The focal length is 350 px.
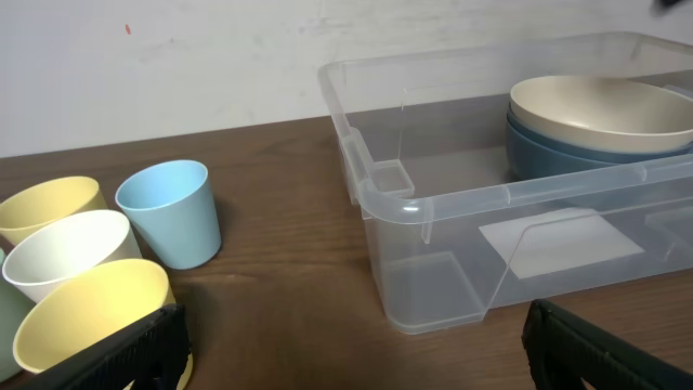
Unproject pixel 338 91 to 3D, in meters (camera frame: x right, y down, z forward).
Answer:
(-0.011, -0.116, 0.391)

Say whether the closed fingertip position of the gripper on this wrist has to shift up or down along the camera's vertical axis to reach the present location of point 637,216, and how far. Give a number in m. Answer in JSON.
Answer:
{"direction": "up", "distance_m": 0.021}

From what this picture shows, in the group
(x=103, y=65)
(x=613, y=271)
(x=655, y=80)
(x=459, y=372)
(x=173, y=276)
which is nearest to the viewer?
(x=459, y=372)

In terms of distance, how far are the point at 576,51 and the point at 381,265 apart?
1.276ft

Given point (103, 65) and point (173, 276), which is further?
point (103, 65)

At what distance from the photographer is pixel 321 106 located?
59.9 centimetres

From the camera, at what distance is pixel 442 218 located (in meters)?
0.181

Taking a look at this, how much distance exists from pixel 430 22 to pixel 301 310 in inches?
18.77

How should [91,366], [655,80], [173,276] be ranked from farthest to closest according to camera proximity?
[655,80] → [173,276] → [91,366]

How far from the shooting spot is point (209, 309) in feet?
0.981

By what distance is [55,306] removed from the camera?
213 millimetres

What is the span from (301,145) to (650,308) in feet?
1.409

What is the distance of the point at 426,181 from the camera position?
16.67 inches

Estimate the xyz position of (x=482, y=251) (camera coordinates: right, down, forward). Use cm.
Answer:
(8.3, 3.5, 21.7)

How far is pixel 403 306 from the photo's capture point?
24.5cm

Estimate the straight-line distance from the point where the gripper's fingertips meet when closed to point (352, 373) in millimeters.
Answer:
177

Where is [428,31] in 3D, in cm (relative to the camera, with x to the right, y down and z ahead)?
(12.6, -26.0, 55.5)

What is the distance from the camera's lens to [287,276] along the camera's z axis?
32.3 cm

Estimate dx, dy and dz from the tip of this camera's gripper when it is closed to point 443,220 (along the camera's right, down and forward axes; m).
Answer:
(0.050, -0.021, 0.088)

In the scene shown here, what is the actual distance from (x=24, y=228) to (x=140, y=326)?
319 mm

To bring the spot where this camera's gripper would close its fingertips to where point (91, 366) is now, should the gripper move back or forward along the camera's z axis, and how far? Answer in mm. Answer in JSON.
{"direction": "back", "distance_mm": 33}

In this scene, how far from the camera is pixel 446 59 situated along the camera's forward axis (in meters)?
0.397

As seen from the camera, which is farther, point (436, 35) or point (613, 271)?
point (436, 35)

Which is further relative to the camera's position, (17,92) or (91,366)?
(17,92)

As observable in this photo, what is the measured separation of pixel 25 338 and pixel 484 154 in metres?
0.468

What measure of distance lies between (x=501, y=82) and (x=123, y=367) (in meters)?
0.460

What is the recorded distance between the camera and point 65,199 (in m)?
0.323
